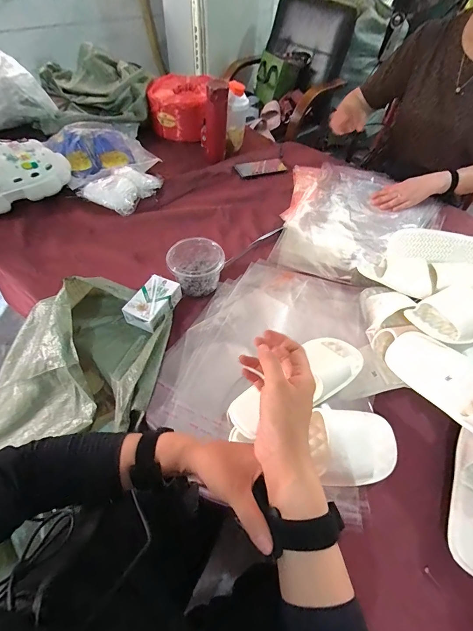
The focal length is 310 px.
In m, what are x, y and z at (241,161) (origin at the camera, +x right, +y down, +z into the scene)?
(0.017, -0.481, 0.967)

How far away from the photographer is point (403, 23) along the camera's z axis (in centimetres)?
146.7

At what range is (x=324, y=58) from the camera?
4.934 ft

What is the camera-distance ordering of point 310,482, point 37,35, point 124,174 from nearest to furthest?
point 310,482 → point 124,174 → point 37,35

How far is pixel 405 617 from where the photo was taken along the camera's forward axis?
1.241ft

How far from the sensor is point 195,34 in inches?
60.08

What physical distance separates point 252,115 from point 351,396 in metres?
1.583

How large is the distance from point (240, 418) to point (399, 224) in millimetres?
671

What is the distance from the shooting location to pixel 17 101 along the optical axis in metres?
0.933

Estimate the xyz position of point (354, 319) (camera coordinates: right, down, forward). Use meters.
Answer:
(0.232, 0.007, 0.611)

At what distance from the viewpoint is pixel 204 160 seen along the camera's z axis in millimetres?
1028

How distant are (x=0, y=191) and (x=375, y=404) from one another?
2.998 ft

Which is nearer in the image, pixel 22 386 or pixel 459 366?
pixel 459 366

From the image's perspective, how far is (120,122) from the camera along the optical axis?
1.006m

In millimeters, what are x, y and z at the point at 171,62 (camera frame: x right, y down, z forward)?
(-369, -1447, 1771)

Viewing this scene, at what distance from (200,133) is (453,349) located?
0.964m

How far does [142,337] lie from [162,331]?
0.039m

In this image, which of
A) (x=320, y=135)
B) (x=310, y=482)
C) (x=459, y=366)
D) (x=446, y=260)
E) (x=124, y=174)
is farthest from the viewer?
(x=320, y=135)

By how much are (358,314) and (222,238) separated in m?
0.377

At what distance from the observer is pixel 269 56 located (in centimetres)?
153.1

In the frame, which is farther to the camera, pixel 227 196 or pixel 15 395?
pixel 227 196

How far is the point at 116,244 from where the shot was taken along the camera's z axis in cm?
76.0

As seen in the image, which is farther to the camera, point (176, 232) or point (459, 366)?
point (176, 232)
